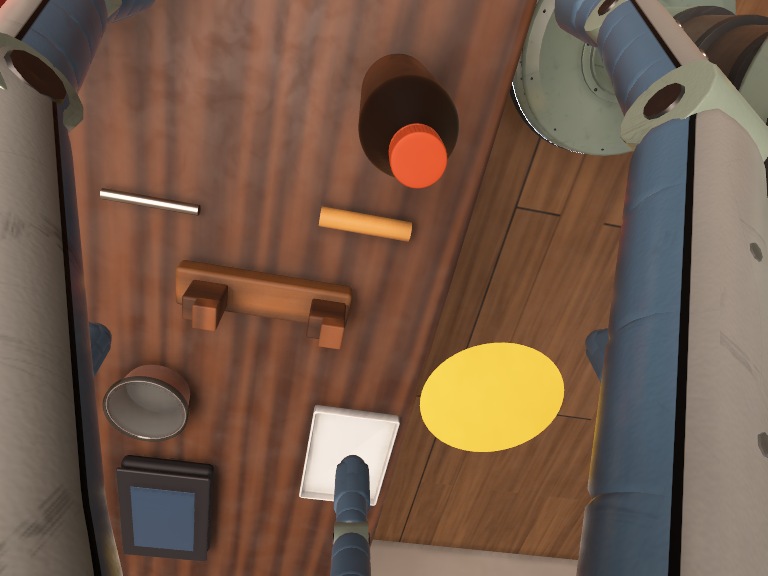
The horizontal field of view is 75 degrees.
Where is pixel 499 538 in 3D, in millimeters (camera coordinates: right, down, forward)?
(518, 1122, 2235)

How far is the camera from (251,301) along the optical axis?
578mm

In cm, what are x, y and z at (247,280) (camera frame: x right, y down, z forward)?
(-15.5, -0.9, 56.5)

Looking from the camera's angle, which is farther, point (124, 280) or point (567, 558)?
point (567, 558)

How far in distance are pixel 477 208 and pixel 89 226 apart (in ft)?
3.598

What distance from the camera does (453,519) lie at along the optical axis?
7.087ft

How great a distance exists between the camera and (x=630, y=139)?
0.070 metres

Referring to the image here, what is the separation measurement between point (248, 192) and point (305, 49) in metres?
0.157

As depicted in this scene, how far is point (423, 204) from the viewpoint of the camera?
0.551 metres

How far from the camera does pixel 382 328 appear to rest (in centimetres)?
63.2

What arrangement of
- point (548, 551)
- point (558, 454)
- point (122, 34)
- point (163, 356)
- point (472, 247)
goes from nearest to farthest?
point (122, 34) < point (163, 356) < point (472, 247) < point (558, 454) < point (548, 551)

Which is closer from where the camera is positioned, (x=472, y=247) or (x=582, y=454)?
(x=472, y=247)

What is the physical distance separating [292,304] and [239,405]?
201 millimetres

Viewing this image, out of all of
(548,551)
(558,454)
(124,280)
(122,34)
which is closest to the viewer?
(122,34)

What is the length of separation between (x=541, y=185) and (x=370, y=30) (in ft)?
3.508

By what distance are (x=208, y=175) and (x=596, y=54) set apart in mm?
834

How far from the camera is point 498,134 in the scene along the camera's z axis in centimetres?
135.3

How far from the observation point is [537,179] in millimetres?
1418

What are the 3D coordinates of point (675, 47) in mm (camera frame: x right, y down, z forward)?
(44, -37, 76)

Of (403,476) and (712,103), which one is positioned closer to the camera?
(712,103)

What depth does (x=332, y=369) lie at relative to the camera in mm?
662

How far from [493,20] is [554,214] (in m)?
1.086

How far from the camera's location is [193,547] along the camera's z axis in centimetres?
78.8
